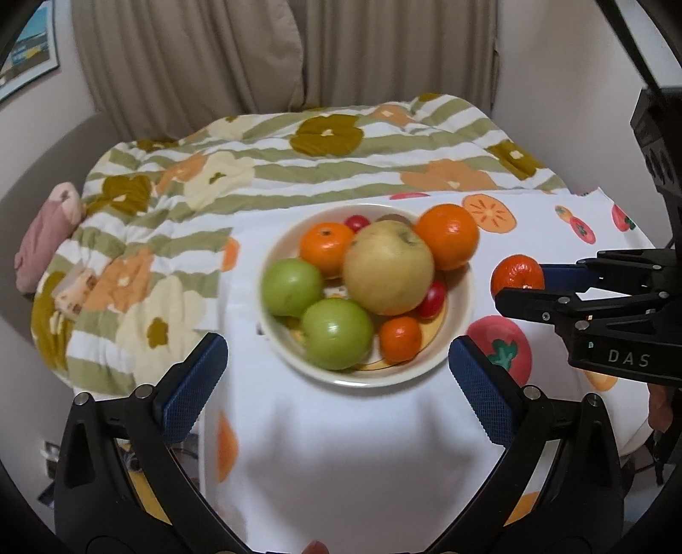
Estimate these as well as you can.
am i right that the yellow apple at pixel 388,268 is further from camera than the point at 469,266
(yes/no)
no
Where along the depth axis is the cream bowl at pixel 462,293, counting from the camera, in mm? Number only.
213
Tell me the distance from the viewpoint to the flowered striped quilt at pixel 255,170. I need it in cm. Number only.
72.2
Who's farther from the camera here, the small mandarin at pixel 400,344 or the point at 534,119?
point at 534,119
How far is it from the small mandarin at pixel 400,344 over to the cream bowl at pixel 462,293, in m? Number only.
0.078
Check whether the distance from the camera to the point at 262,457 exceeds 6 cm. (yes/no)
yes
